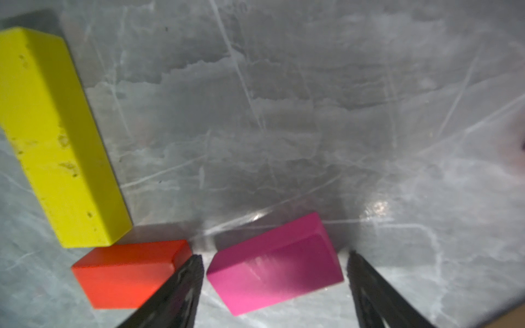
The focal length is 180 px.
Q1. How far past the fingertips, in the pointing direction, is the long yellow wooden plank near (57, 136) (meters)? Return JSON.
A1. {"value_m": 0.010}

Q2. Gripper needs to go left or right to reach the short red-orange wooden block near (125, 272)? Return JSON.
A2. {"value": "left"}

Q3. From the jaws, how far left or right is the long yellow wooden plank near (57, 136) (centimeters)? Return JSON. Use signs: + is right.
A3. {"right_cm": -8.9}

